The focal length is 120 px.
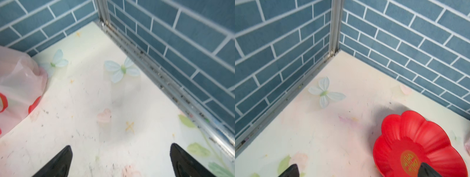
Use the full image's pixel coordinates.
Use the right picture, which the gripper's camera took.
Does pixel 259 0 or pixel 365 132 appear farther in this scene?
pixel 365 132

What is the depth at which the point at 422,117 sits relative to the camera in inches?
13.97

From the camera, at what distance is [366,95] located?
431mm

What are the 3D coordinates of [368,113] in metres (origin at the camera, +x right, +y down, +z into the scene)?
(0.052, 0.077, 0.390)

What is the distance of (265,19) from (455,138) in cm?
63.0

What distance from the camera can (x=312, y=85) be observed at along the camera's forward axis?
0.406 m

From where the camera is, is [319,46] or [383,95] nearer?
[383,95]

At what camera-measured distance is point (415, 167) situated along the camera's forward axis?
1.037 feet

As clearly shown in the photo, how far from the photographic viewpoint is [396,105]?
436mm

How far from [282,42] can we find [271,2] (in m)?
0.084

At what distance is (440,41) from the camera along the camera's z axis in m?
0.392

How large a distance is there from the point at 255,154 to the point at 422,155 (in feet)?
1.417

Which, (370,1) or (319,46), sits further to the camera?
(319,46)

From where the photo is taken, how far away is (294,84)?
43.7 cm

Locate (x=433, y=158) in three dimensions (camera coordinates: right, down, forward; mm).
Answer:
(238, 192, 333)

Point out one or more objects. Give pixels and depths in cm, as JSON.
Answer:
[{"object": "red flower-shaped plate", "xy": [414, 130], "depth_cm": 36.2}]

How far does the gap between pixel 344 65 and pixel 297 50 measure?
0.177 metres

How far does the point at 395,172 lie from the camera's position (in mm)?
298
